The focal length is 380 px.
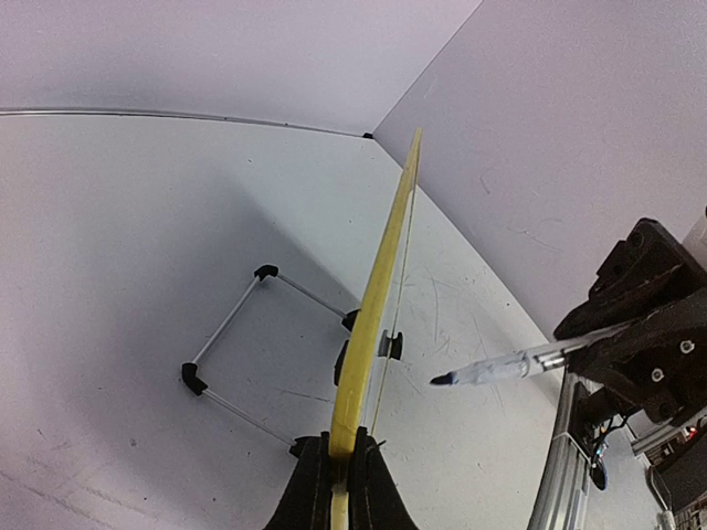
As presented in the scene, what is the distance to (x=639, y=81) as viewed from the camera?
0.552m

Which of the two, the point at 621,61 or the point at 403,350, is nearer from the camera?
the point at 403,350

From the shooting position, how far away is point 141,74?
16.65 inches

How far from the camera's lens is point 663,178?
0.565m

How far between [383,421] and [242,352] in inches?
5.95

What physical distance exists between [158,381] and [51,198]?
20.4 cm

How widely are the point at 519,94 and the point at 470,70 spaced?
0.449 feet

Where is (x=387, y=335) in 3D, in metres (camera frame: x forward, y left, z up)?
(0.435, -0.051, -0.091)

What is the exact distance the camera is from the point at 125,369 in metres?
0.233

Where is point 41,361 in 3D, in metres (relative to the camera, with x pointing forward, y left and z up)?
(0.193, 0.207, -0.071)

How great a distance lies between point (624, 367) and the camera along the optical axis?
0.445ft

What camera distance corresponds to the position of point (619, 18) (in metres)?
0.540

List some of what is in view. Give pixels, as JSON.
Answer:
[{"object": "wire stand", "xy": [222, 327]}]

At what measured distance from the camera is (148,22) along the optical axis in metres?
0.367

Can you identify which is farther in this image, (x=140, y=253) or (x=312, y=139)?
(x=312, y=139)

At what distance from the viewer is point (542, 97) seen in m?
0.695

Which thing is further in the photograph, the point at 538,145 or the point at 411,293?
the point at 538,145

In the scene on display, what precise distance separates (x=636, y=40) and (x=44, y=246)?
3.333 feet
